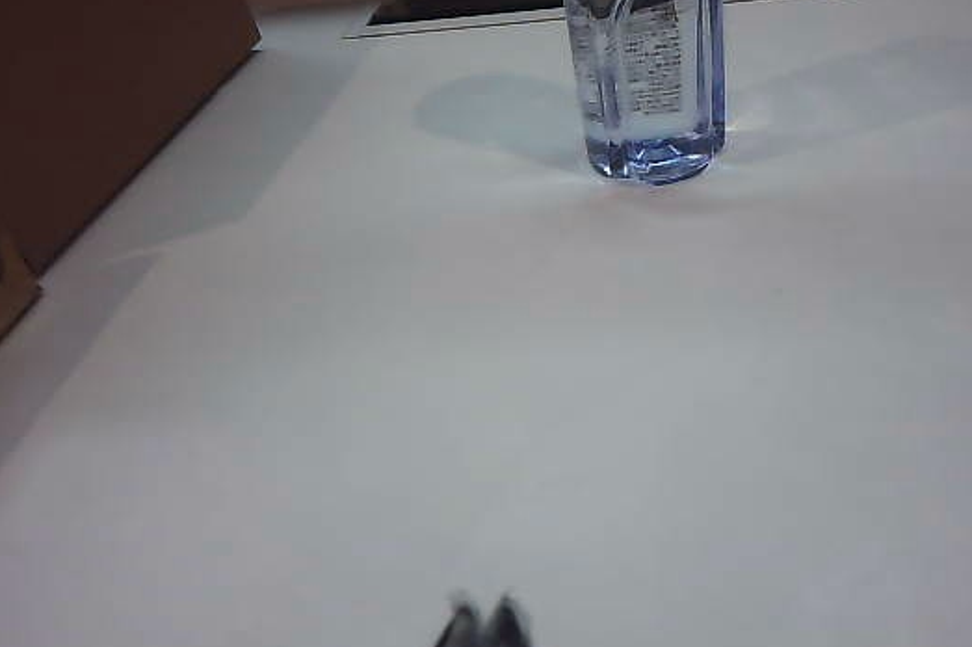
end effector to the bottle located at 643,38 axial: 26.1cm.
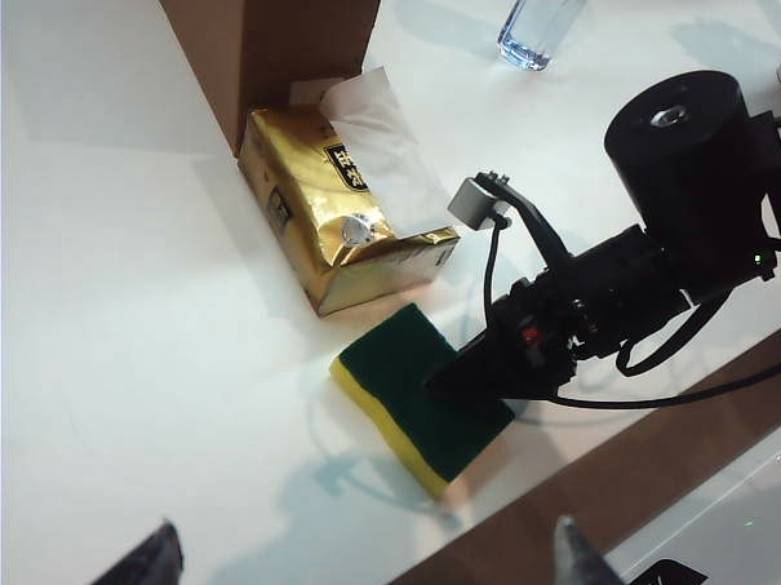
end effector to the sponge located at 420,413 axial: 21.5cm.
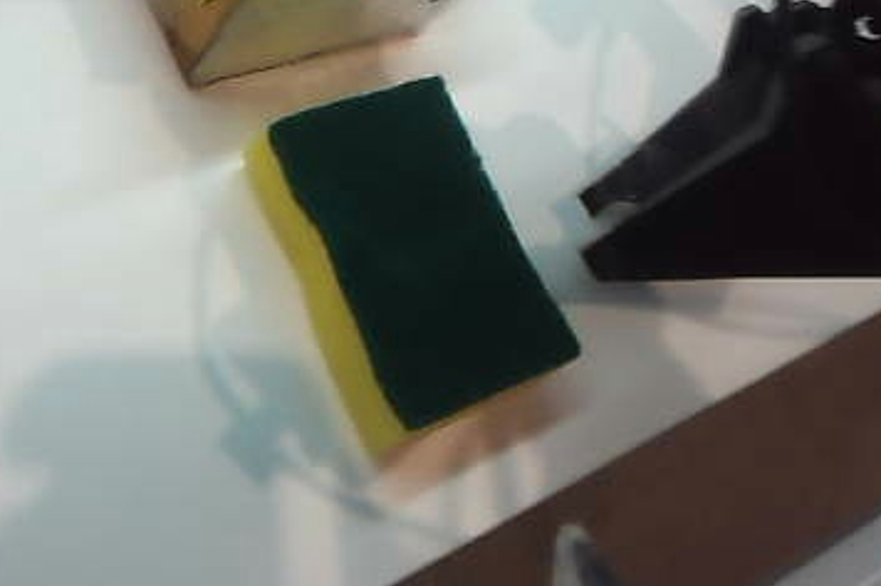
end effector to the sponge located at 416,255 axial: 21.7cm.
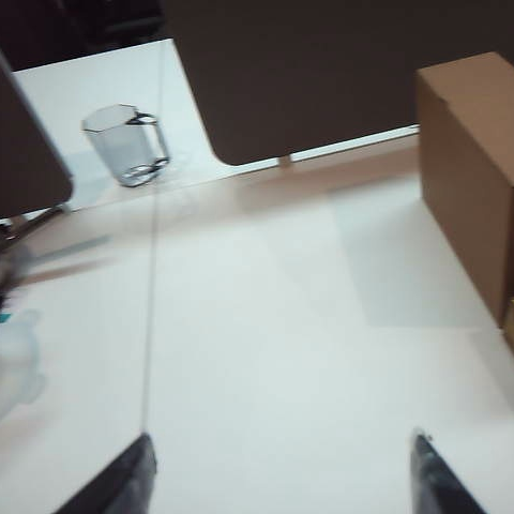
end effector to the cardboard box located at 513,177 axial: 29.3cm.
